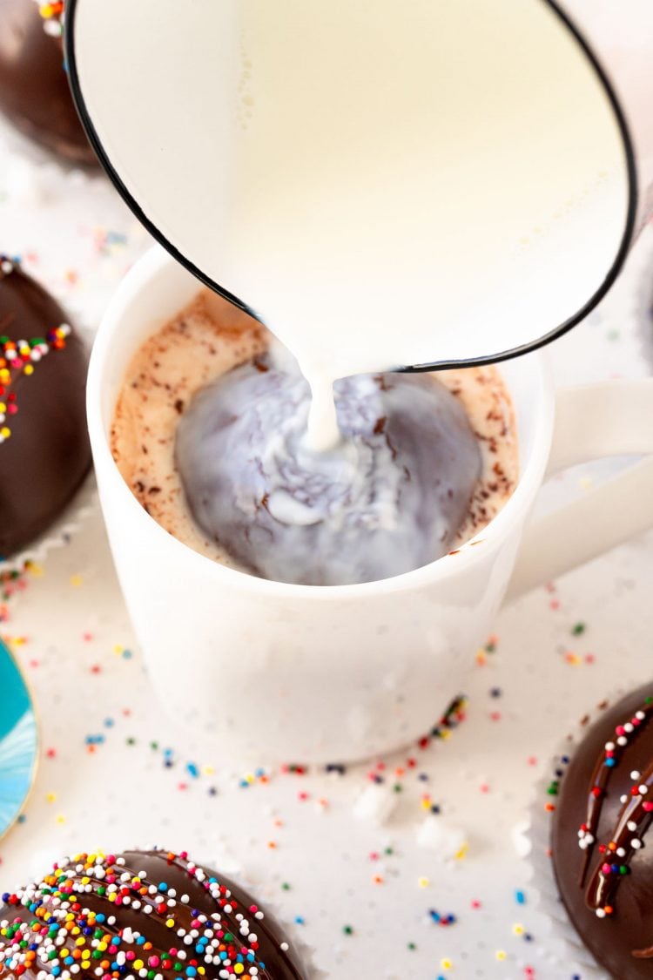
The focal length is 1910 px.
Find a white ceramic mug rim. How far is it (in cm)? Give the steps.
Location: (309, 591)
Edge pixels: (86, 395), (505, 528)
Apparent size = √((505 − 86)² + (528 − 395)²) = 440 px
Real size ≈ 8.0 cm
Depth = focal length × real size / apparent size = 1910 × 8.0 / 440 = 34.7 cm
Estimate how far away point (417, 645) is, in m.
0.359
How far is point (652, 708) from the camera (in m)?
0.383
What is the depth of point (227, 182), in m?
0.324
